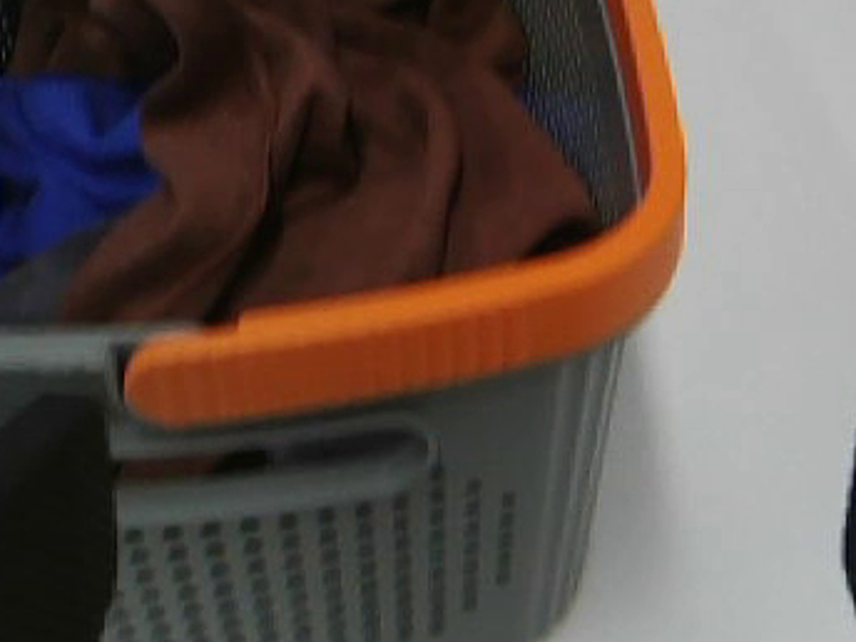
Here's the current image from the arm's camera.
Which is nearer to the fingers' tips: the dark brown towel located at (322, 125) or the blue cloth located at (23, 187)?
dark brown towel

